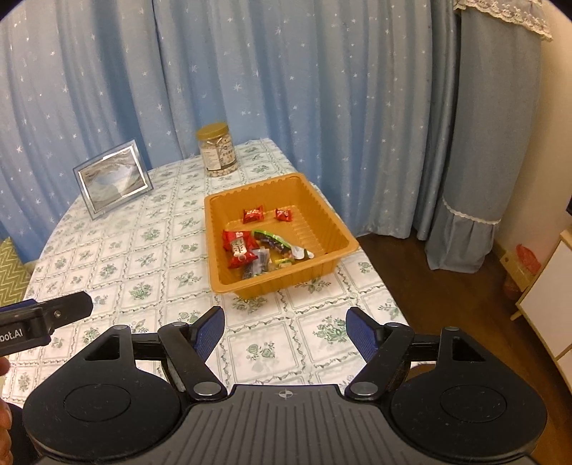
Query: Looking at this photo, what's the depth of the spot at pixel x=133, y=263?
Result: Approx. 506 millimeters
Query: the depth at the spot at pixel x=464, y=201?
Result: Approx. 1051 millimeters
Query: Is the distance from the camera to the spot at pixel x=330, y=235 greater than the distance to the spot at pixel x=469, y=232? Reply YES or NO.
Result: NO
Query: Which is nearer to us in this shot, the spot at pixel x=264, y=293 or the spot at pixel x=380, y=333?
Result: The spot at pixel x=380, y=333
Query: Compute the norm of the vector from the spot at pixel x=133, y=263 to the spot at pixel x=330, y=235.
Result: Approx. 407 millimeters
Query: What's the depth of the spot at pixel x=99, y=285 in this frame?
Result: Approx. 463 millimeters
